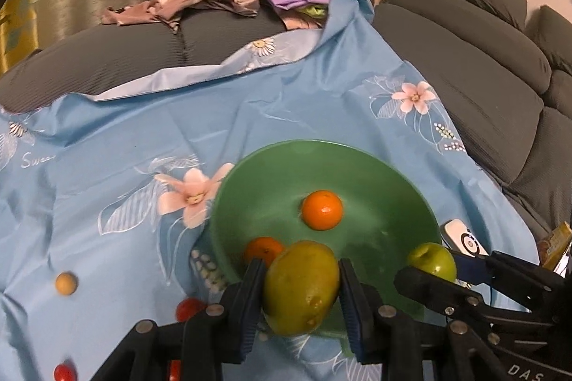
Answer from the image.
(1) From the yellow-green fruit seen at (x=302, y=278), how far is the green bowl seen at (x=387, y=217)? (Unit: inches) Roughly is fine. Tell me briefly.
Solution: About 8 inches.
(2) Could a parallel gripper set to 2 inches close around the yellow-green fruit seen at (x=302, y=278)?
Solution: yes
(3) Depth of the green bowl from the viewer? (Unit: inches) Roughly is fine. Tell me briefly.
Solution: Maybe 11 inches.
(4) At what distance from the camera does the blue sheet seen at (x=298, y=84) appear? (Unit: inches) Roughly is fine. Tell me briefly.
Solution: It's about 20 inches away.
